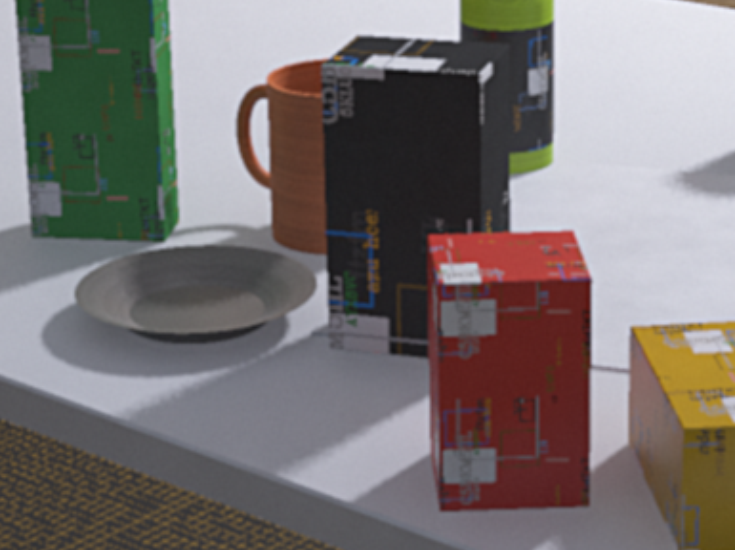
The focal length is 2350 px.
Is the camera more than 29 inches away from the box at 510,371?
a) No
b) Yes
Answer:
b
Is the camera more than 24 inches away from point 577,342?
a) Yes
b) No
Answer:
a
Is the camera more than 30 inches away from point 417,312?
a) No
b) Yes
Answer:
b
Is the camera more than 34 inches away from point 476,289?
a) Yes
b) No
Answer:
a
